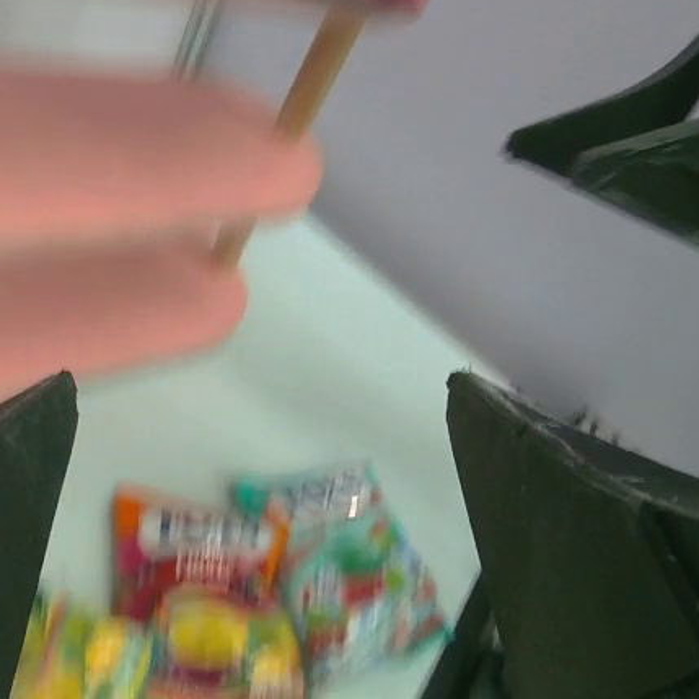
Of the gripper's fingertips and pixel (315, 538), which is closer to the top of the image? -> The gripper's fingertips.
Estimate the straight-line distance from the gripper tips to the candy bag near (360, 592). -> 38.7 centimeters.
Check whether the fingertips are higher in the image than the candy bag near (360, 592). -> Yes.
